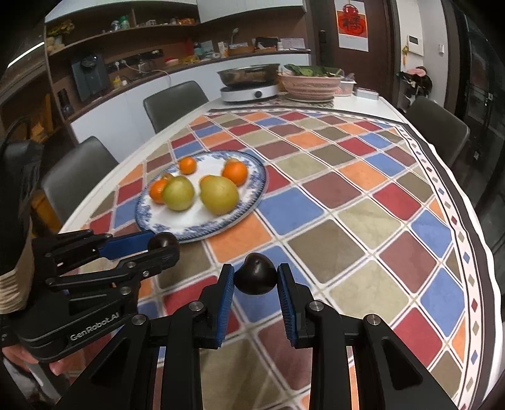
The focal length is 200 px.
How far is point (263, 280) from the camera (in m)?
0.111
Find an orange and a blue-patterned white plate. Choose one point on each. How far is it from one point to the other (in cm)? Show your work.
Orange: at (235, 171), depth ≈ 27.1 cm
Blue-patterned white plate: at (193, 224), depth ≈ 24.4 cm
Gap in the image plane ≈ 9.1 cm
Depth gap = 27.1 - 24.4 = 2.7 cm
Total distance = √(gap in the image plane² + depth gap²) = √(9.1² + 2.7²) = 9.5 cm
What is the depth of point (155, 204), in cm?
28.4
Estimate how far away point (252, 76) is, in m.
0.576
